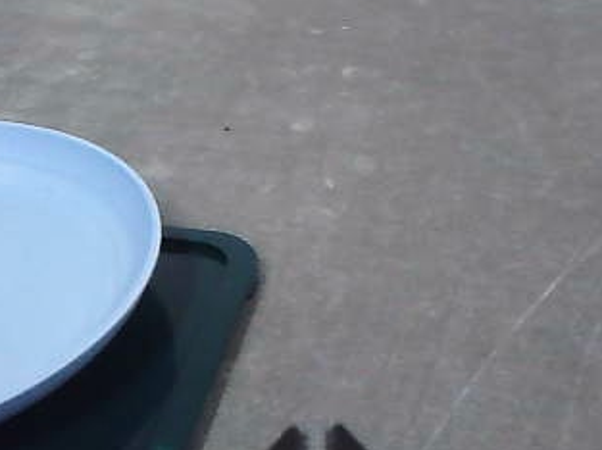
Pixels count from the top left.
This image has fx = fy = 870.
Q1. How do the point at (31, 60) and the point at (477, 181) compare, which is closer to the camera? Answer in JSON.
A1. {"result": "point at (477, 181)"}

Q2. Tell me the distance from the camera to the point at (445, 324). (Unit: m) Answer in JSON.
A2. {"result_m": 0.338}

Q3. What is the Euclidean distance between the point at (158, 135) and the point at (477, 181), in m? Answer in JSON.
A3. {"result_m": 0.172}

